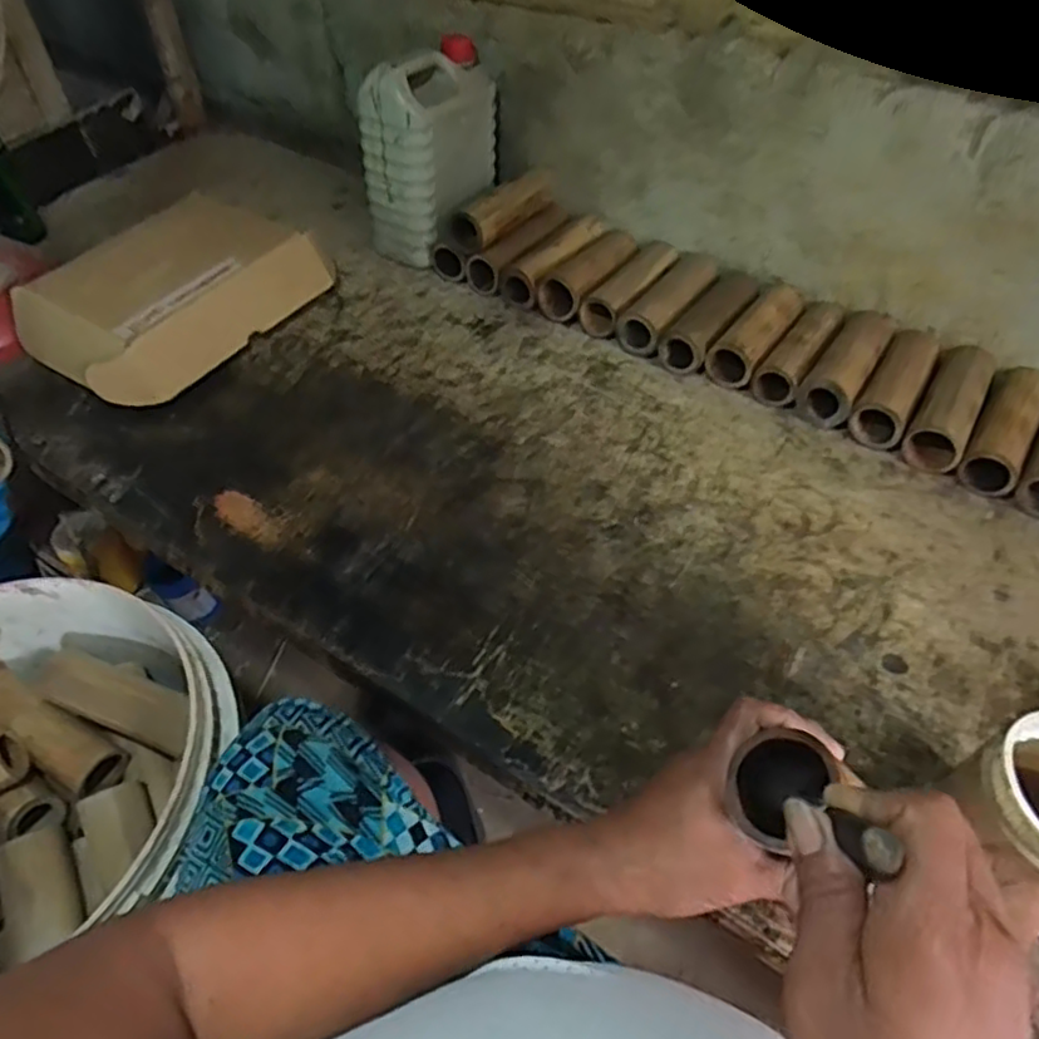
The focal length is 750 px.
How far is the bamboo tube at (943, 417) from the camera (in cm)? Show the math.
Endpoints: (974, 345), (923, 470)
Real size ~ 14.5 cm
Size in pixels = sqrt((974 - 923)**2 + (470 - 345)**2) = 135 px
Distance = focal length * real size / size in pixels = 750 * 14.5 / 135 = 80.6 cm
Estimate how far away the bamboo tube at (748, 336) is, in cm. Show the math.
Endpoints: (790, 285), (716, 383)
Real size ~ 14.4 cm
Size in pixels = sqrt((790 - 716)**2 + (383 - 285)**2) = 123 px
Distance = focal length * real size / size in pixels = 750 * 14.4 / 123 = 87.8 cm
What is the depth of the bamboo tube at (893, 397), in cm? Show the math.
Endpoints: (920, 330), (866, 446)
Real size ~ 14.2 cm
Size in pixels = sqrt((920 - 866)**2 + (446 - 330)**2) = 128 px
Distance = focal length * real size / size in pixels = 750 * 14.2 / 128 = 83.2 cm
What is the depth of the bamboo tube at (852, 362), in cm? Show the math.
Endpoints: (874, 311), (813, 423)
Real size ~ 14.4 cm
Size in pixels = sqrt((874 - 813)**2 + (423 - 311)**2) = 128 px
Distance = focal length * real size / size in pixels = 750 * 14.4 / 128 = 84.4 cm
